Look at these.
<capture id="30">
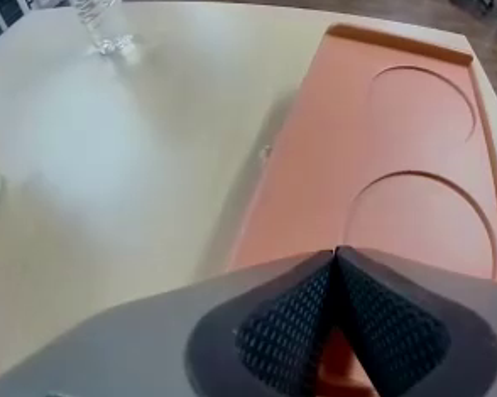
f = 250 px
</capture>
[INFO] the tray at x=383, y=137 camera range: 5.1 in
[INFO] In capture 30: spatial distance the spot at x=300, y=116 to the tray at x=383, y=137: 2.1 in
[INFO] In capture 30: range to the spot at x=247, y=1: 69.8 in
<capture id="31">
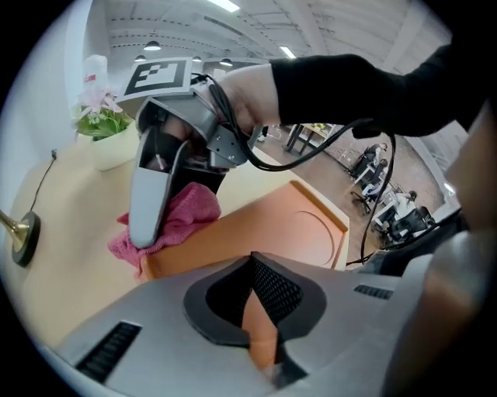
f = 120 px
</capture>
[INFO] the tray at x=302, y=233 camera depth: 5.6 in
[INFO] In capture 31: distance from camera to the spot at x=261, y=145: 95.1 in
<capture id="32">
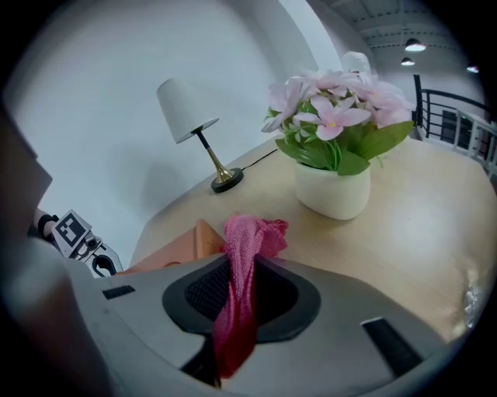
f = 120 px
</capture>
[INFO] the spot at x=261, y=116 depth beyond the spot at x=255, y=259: 22.1 in
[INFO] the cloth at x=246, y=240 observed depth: 3.8 in
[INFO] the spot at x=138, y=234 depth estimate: 21.0 in
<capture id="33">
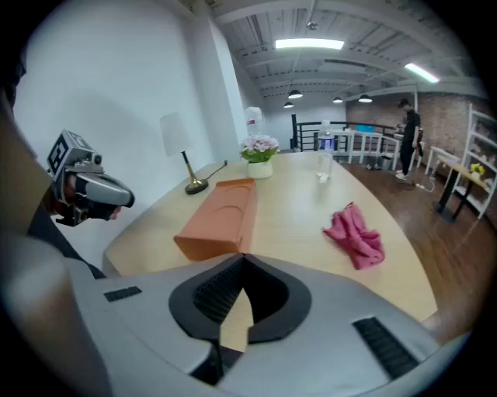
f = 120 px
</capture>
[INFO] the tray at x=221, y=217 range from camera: 10.0 in
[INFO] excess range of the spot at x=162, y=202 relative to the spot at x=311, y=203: 8.6 in
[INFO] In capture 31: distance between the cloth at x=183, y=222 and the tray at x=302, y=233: 5.5 in
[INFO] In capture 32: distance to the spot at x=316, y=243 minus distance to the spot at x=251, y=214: -4.2 in
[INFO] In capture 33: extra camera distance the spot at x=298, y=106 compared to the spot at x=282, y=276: 157.3 in
